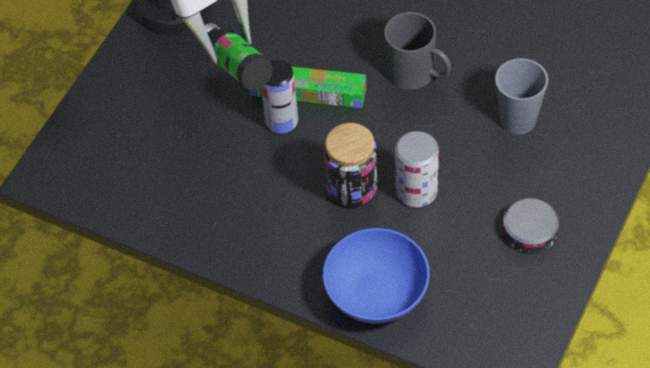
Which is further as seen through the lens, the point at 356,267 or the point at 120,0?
the point at 120,0

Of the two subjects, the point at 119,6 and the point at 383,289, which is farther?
the point at 119,6

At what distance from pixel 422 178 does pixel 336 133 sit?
149mm

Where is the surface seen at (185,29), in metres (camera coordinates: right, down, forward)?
(-0.238, -0.264, 2.839)

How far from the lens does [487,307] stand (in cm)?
252.1

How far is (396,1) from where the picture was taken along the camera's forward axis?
9.407 ft

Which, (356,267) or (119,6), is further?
(119,6)

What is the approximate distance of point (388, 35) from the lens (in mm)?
2730

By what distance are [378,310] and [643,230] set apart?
1.078 meters

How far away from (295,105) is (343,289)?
0.331 m

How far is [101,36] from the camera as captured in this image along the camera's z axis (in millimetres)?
3777

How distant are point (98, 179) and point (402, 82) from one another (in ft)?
1.717

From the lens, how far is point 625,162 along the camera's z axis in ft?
8.726

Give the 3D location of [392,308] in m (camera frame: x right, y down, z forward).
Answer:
(0.102, 0.189, 2.521)

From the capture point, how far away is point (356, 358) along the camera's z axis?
3.289m

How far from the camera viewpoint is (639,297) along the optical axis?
3339 mm

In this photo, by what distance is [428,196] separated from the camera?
2.608 metres
